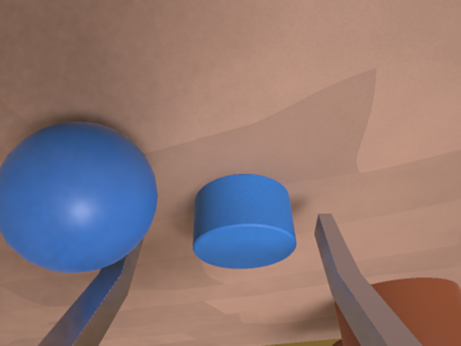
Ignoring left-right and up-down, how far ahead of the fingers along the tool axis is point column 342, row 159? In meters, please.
0.007 meters.
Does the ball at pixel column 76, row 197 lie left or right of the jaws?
Left.
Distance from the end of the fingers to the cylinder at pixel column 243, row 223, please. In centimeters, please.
1.5 centimeters.
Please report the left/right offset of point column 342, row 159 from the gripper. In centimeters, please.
Right by 3.8 centimeters.
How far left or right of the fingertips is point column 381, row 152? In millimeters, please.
Right by 50 millimeters.
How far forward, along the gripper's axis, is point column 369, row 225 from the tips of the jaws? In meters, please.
0.023 meters.
